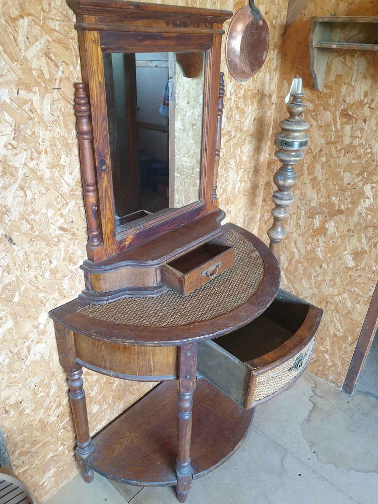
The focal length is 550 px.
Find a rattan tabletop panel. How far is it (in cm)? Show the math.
Location: (195, 302)
Opposite edges: (90, 317), (263, 270)
Span in pixels = sqrt((263 - 90)^2 + (317 - 270)^2) = 179 px
True span: about 57.8 cm
Depth = focal length * true span / span in pixels = 550 * 57.8 / 179 = 177.6 cm
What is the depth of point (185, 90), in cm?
187.8
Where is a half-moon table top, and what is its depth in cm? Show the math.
Location: (186, 310)
Opposite edges: (69, 328), (279, 276)
Span in pixels = sqrt((279 - 69)^2 + (328 - 276)^2) = 216 px
True span: about 68.7 cm
Depth = focal length * true span / span in pixels = 550 * 68.7 / 216 = 174.9 cm
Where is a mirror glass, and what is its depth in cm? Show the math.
Location: (154, 131)
Opposite edges: (148, 219), (157, 52)
Span in pixels = sqrt((157 - 148)^2 + (219 - 52)^2) = 167 px
True span: about 54.9 cm
Depth = focal length * true span / span in pixels = 550 * 54.9 / 167 = 180.8 cm
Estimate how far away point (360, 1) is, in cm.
205.5
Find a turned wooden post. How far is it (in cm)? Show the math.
Location: (86, 166)
Opposite edges: (79, 82), (93, 257)
Span in pixels = sqrt((93 - 79)^2 + (257 - 82)^2) = 176 px
True span: about 52.5 cm
Depth = focal length * true span / span in pixels = 550 * 52.5 / 176 = 164.1 cm
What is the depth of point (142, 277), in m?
1.798
